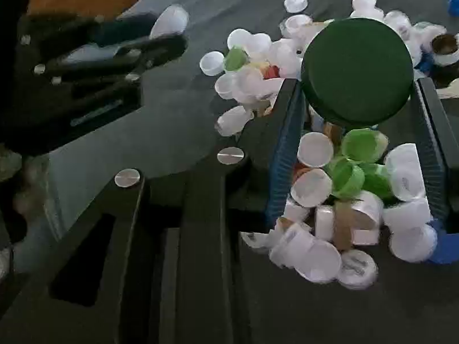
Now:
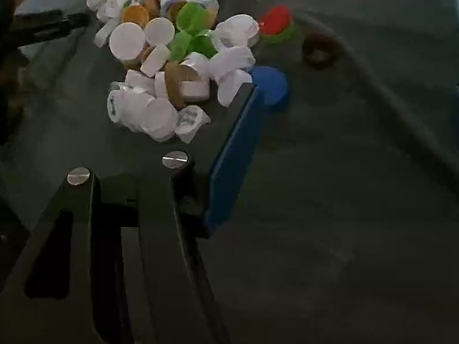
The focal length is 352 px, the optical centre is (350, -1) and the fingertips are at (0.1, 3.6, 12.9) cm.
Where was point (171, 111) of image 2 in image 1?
[334, 256]
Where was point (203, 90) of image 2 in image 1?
[375, 237]
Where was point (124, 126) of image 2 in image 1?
[269, 258]
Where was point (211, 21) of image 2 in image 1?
[380, 152]
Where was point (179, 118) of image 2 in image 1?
[343, 263]
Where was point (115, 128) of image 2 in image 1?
[251, 251]
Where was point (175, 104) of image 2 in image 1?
[339, 247]
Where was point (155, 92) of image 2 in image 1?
[316, 231]
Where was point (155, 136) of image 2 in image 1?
[311, 279]
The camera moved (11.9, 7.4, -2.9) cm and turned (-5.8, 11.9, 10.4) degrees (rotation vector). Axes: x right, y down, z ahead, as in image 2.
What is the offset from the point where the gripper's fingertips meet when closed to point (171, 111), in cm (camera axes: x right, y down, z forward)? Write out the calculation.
Same point in image 1: (334, 256)
Lens distortion: too large to triangulate
Depth by eye: about 23.6 cm
Right of the camera: about -13.8 cm
Down from the camera: about 8.7 cm
From the fingertips = (right, down, depth) - fingertips = (-13.8, 8.7, 23.6) - (0.1, 3.6, 12.9) = (-13.9, 5.1, 10.7) cm
Between the fingers? no
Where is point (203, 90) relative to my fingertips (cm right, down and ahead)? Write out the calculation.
Same point in image 1: (375, 237)
Lens distortion: too large to triangulate
Depth by eye: about 25.5 cm
Right of the camera: about -11.6 cm
Down from the camera: about 7.2 cm
From the fingertips = (right, down, depth) - fingertips = (-11.6, 7.2, 25.5) - (0.1, 3.6, 12.9) = (-11.7, 3.6, 12.6) cm
Between the fingers? no
